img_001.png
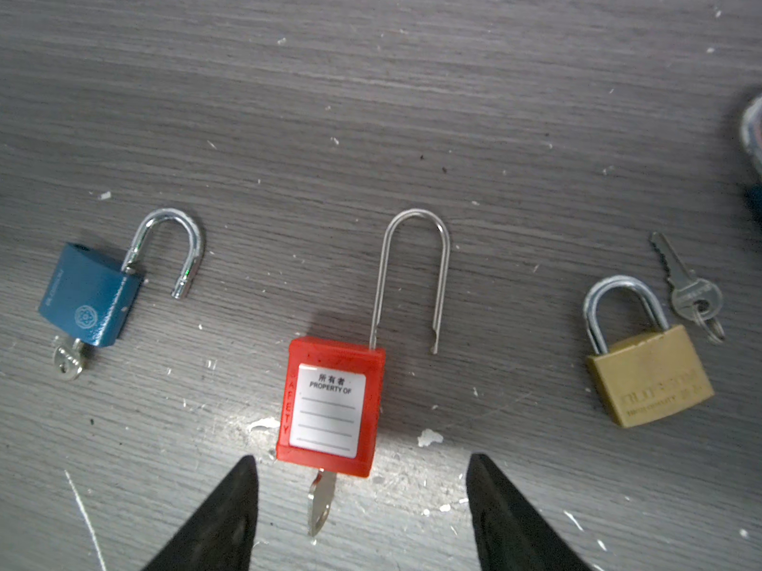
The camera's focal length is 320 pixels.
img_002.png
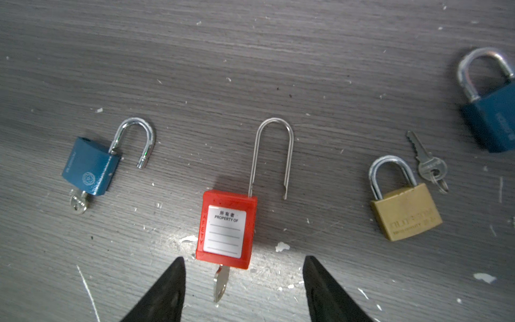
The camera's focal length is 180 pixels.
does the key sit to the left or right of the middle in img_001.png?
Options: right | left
right
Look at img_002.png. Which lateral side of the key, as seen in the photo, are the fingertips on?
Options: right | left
left
